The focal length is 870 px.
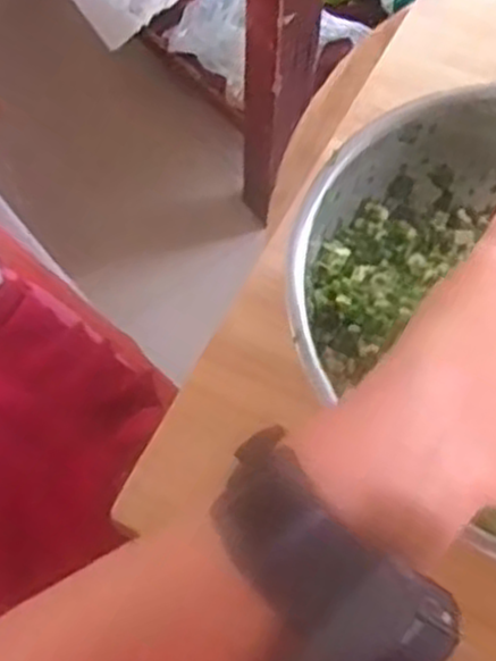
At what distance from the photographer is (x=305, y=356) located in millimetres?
424

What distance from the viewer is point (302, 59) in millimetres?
896

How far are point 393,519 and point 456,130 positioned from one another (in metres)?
0.29

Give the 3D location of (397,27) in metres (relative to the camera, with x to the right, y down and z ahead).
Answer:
(0.121, -0.242, 0.674)

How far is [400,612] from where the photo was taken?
27.1 cm

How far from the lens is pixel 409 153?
0.52 meters

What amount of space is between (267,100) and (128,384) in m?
0.46

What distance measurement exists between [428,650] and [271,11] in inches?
27.68

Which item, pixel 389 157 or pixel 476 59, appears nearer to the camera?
pixel 389 157

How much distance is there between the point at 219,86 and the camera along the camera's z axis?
1.13 meters

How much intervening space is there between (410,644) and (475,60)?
0.49 meters

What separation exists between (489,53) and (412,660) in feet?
1.64

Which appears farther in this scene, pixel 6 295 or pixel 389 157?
pixel 6 295

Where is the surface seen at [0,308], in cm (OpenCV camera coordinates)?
(-17.9, -1.7, 63.3)

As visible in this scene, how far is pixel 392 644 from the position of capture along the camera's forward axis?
0.27 meters

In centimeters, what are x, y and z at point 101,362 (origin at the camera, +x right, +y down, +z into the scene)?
(-10.2, 2.1, 61.9)

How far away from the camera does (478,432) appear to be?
0.31 metres

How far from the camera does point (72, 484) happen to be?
1.969ft

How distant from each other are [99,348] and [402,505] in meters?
0.36

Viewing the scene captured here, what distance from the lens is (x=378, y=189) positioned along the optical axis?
520 millimetres
